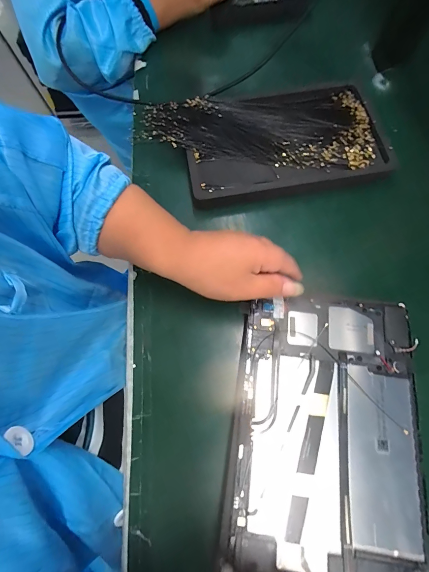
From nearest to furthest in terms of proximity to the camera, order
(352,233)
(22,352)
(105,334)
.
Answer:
(22,352) → (105,334) → (352,233)

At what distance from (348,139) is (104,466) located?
0.445 m

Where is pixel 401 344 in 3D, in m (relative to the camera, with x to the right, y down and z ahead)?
(0.172, 0.054, 0.274)

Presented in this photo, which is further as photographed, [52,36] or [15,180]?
[52,36]

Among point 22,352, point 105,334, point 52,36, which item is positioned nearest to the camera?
point 22,352

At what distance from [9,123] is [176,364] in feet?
0.780

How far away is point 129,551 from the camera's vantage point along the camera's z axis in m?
0.255

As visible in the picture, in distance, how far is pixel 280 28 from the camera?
476 mm

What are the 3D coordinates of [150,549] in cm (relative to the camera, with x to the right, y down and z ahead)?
(-5.4, 22.5, 25.4)

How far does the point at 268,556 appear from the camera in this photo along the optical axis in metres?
0.226

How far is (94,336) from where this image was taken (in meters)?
0.272

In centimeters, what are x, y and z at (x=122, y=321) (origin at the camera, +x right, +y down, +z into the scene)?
(-10.1, 3.9, 32.8)

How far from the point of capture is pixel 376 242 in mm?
341

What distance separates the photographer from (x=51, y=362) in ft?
0.719

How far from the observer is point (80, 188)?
246 mm

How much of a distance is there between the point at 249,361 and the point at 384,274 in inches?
7.22

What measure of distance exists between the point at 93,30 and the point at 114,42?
0.035m

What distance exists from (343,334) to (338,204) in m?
0.162

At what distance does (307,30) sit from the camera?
46.3 cm

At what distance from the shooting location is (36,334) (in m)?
0.203

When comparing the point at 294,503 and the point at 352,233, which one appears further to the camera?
the point at 352,233

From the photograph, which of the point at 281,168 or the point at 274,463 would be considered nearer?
the point at 274,463

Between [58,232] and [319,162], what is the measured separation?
0.999 ft
